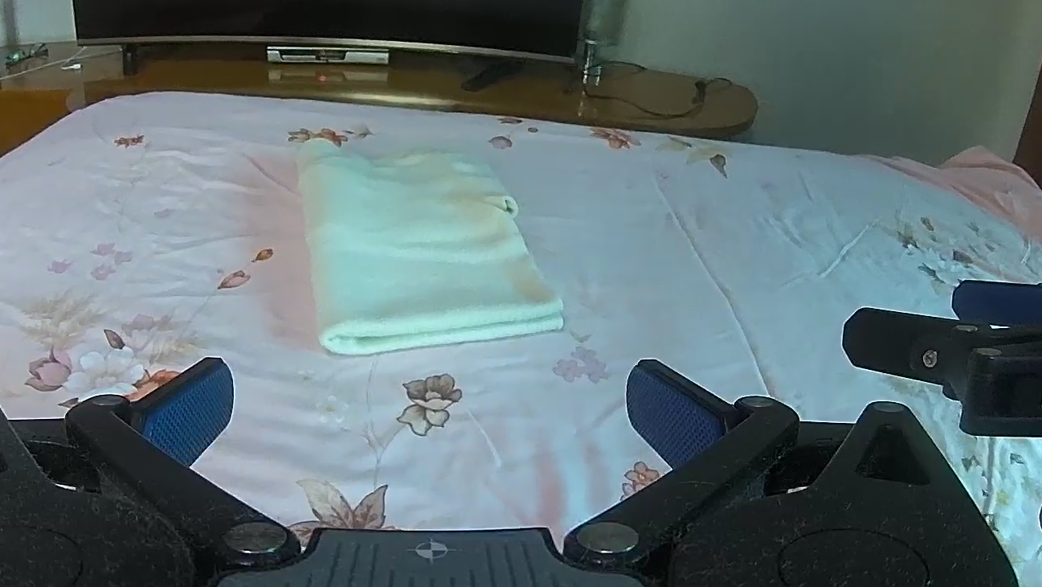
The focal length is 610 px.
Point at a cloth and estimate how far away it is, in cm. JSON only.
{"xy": [423, 255], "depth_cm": 48.1}
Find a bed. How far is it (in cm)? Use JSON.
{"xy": [755, 241], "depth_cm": 59.3}
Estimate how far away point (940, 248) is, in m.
0.61
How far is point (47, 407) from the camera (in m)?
0.33
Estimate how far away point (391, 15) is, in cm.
122.3
